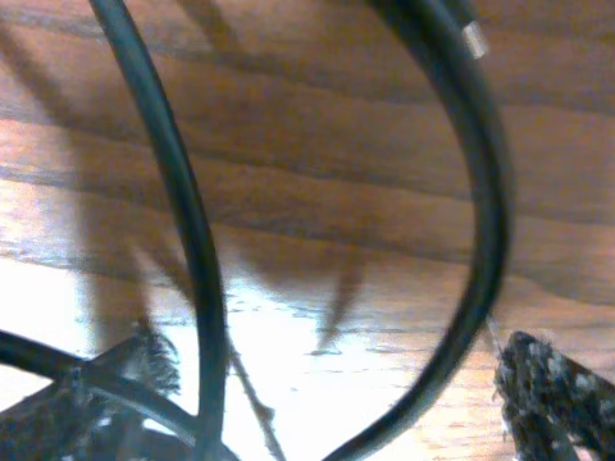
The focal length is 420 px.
[INFO] point column 249, row 151 distance from viewpoint (millimetres): 88
[INFO] point column 155, row 373 z-depth (millimetres): 94
[INFO] point column 159, row 284 depth (millimetres): 94
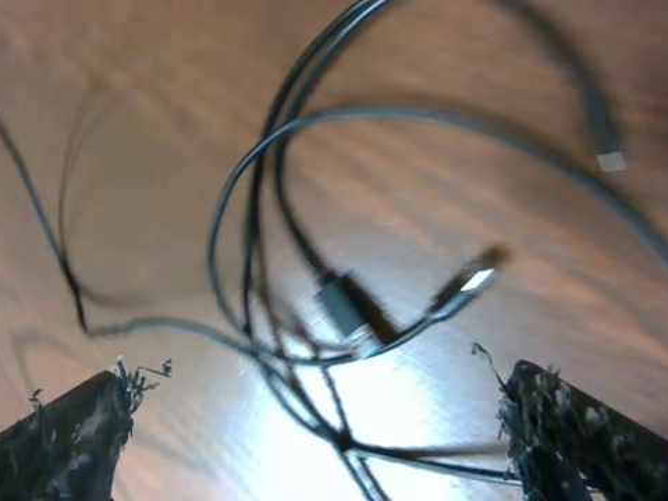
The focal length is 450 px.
[INFO] point column 230, row 223 distance from viewpoint (millimetres): 260
[INFO] point column 404, row 64 z-depth (millimetres): 218
[INFO] point column 387, row 281 depth (millimetres): 223
